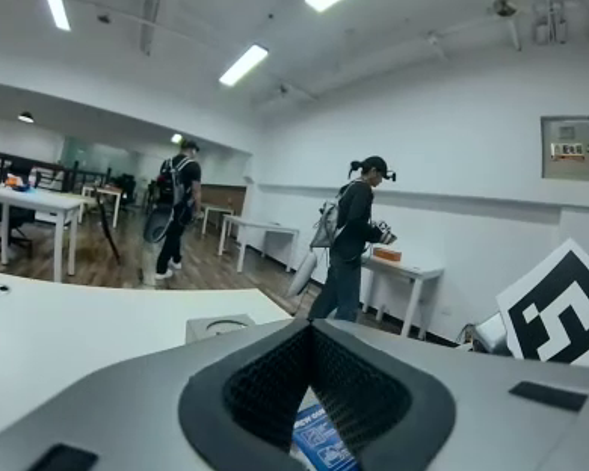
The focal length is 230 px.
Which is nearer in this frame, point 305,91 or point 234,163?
point 305,91

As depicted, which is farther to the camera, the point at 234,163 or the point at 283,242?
the point at 234,163

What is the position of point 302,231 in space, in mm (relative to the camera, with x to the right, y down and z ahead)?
(129, -57, 3567)

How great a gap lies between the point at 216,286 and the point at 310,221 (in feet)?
5.389

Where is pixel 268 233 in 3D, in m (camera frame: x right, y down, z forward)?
(-0.502, -0.040, 4.338)

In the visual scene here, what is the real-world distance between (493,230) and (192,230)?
570.3 centimetres

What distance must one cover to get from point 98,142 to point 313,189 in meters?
5.098

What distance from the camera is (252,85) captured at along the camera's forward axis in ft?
11.742

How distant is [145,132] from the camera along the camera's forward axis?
4.690 meters

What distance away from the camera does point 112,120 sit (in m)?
4.047

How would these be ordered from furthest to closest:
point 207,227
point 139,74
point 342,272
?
point 207,227
point 139,74
point 342,272

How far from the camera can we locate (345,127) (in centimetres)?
287.3

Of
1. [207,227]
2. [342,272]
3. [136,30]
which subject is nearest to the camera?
[342,272]

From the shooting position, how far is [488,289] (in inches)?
63.28

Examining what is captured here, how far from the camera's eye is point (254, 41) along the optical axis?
249.4 centimetres

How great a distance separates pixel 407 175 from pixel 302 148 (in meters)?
1.913

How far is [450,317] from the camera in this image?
185.9 cm

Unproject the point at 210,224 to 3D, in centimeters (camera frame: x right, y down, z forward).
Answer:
(-232.8, -28.9, 618.4)

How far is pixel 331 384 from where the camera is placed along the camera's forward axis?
0.310 ft

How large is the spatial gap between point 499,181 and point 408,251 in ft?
3.619

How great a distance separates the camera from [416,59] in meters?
1.948

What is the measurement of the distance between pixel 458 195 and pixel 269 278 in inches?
98.85

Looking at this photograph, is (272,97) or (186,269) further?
(272,97)
